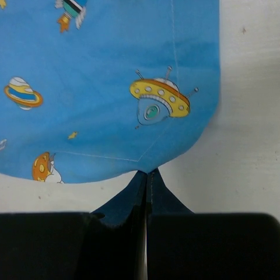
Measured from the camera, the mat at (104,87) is 19.9cm away.
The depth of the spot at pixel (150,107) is 18.6cm.
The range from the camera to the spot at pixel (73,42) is 19.8cm.
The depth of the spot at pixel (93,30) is 18.4cm.
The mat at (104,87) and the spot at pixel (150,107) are 4.4cm apart.
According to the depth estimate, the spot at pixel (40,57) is 22.3cm from the camera.
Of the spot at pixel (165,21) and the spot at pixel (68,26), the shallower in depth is the spot at pixel (165,21).
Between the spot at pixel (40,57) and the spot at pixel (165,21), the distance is 13.1cm.
